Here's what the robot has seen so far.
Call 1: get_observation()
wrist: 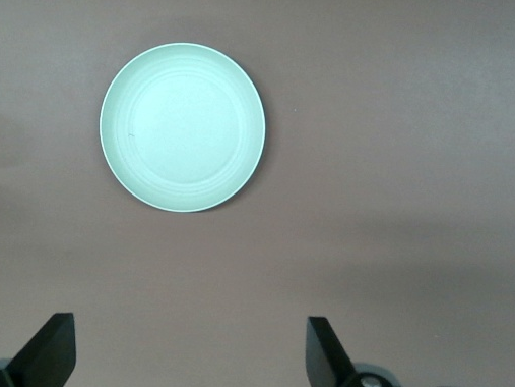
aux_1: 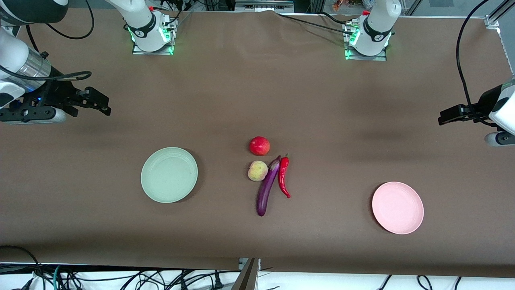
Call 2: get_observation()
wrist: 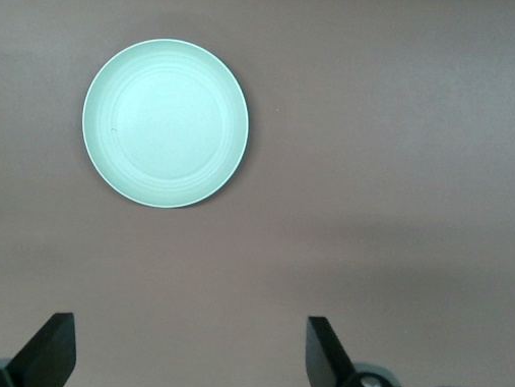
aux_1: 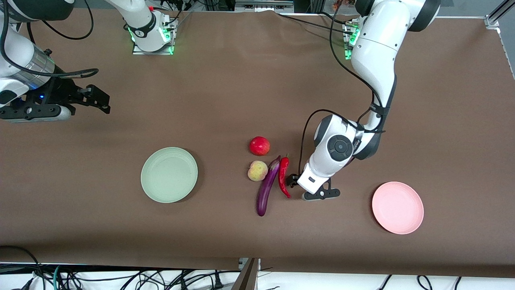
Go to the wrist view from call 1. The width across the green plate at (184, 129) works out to 227 mm.
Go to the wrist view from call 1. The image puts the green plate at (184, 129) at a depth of 546 mm.
